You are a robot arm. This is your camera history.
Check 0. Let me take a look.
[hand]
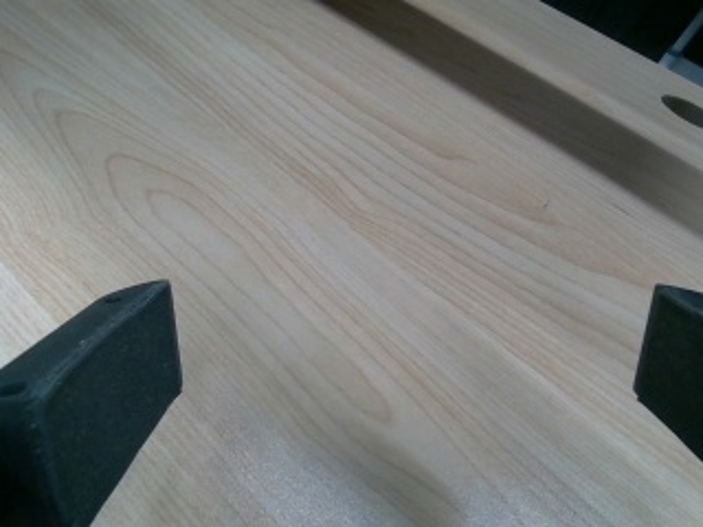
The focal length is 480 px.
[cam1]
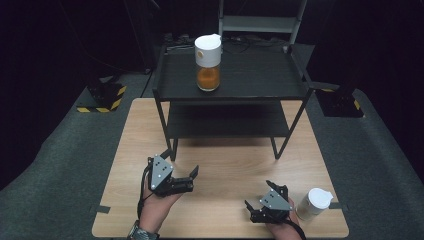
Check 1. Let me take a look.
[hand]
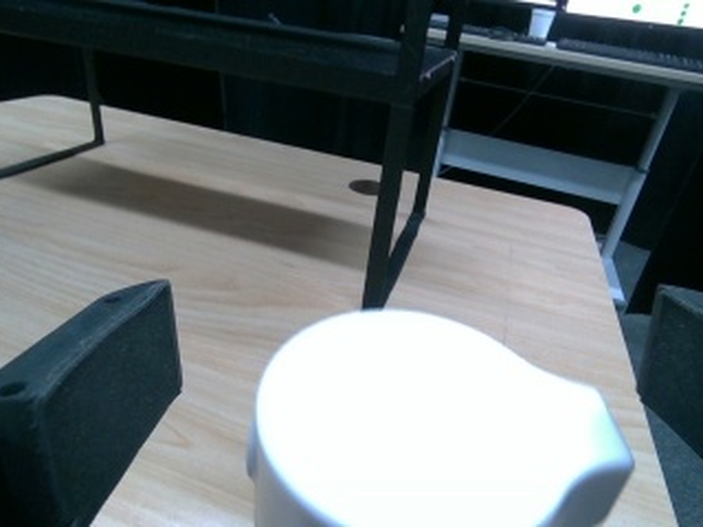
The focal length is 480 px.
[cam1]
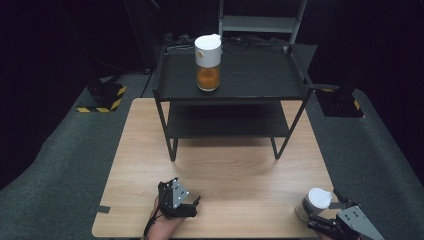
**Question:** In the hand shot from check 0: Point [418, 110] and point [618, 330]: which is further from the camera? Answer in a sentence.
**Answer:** Point [418, 110] is the farther one.

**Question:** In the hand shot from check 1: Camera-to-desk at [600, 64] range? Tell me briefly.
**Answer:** Maybe 1.102 m.

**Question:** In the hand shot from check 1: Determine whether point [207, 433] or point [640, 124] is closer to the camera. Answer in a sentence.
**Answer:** Point [207, 433] sits closer.

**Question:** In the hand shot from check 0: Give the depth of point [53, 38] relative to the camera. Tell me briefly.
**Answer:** Looks like 0.288 m.

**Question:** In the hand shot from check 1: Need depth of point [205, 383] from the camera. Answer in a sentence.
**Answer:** I'd say 0.227 m.

